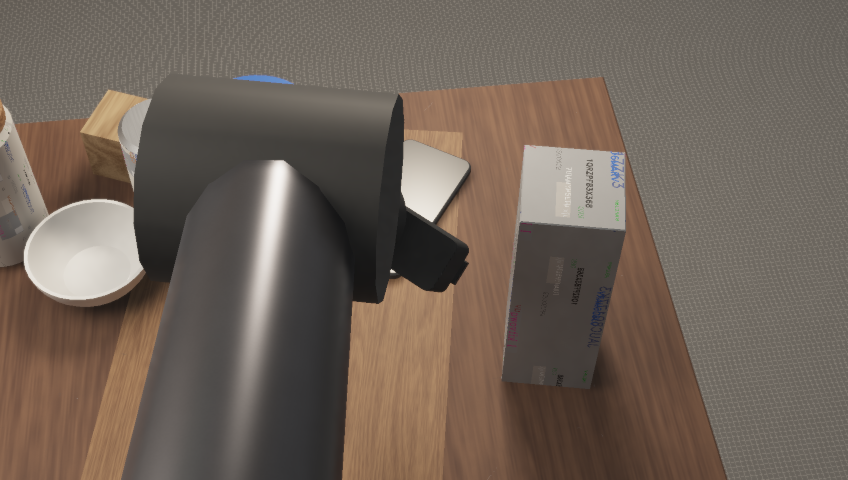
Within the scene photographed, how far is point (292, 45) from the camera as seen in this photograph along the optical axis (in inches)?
100.15

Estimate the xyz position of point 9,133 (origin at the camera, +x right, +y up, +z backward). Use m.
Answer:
(-0.322, 0.083, -0.915)

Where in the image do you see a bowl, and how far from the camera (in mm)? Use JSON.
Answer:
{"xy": [85, 253], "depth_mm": 1005}

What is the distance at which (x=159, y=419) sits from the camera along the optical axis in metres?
0.431

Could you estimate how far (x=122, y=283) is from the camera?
3.234 feet

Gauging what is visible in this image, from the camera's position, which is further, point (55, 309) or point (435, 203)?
point (435, 203)

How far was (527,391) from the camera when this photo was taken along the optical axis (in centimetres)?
93.0

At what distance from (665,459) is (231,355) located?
53.0 cm

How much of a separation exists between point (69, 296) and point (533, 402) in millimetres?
378

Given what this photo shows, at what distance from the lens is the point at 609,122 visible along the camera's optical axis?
3.650ft

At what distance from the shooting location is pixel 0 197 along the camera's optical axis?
935 mm

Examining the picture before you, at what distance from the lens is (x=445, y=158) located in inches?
42.14

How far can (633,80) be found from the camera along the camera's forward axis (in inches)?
97.87

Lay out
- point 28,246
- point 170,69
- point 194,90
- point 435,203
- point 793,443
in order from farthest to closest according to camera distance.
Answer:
point 170,69, point 793,443, point 435,203, point 28,246, point 194,90

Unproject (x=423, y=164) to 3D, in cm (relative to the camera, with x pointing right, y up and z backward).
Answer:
(0.0, 6.8, -106.6)

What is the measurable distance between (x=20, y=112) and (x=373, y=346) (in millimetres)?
1694

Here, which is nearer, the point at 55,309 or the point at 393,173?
the point at 393,173

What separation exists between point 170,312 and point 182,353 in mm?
39
